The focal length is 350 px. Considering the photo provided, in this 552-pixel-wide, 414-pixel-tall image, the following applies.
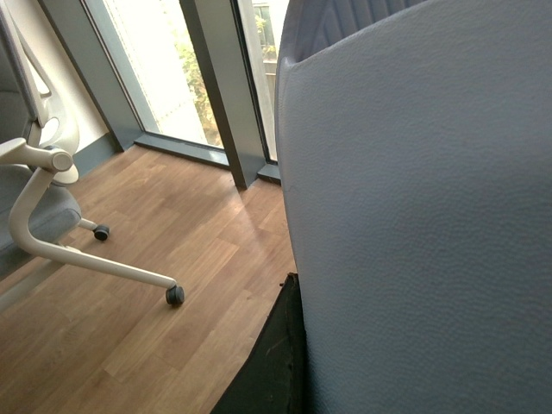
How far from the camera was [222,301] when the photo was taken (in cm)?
94.0

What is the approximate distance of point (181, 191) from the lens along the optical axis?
1390 mm

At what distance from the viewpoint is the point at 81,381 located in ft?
2.745

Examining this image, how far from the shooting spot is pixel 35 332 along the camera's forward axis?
3.188 feet

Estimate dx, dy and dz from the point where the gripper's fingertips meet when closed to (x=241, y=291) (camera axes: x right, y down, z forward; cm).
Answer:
(-10.5, 19.8, 85.4)

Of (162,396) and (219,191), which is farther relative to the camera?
(219,191)

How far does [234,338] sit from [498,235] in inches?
32.73

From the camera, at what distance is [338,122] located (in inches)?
2.80

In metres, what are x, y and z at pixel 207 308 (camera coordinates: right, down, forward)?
(-0.184, 0.260, 0.930)

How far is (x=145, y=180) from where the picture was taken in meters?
1.504

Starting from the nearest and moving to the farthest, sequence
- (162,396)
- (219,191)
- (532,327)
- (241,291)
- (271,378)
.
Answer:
(271,378) < (532,327) < (162,396) < (241,291) < (219,191)

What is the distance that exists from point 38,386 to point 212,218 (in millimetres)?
667

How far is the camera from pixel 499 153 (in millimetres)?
90

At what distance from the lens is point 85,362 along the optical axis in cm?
87.5

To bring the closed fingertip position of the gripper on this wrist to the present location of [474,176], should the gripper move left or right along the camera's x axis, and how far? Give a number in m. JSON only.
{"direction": "right", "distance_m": 0.044}

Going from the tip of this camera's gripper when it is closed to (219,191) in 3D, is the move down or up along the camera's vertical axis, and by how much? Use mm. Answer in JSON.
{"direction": "up", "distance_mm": 100}

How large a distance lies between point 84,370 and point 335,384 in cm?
99.8

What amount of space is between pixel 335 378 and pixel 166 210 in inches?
51.38

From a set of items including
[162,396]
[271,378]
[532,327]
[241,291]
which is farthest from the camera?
[241,291]

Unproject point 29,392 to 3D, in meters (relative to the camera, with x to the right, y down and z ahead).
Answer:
(-0.605, 0.445, 0.841)

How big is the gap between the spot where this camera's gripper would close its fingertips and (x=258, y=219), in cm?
108.3

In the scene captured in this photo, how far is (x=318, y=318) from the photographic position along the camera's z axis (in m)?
0.079

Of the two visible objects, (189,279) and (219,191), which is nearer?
(189,279)

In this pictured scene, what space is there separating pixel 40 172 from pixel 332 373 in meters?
0.710

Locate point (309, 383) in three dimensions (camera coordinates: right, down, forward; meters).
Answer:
(0.007, 0.037, 0.073)

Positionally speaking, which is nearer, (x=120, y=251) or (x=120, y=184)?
(x=120, y=251)
